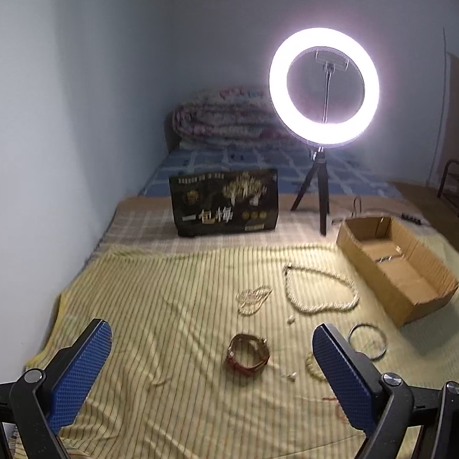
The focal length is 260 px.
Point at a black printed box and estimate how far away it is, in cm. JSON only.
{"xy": [216, 202], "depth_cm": 55.1}
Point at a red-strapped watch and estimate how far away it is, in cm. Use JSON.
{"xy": [241, 343], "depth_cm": 35.9}
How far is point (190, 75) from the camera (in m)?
1.31
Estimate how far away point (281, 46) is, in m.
0.35
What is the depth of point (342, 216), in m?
0.63
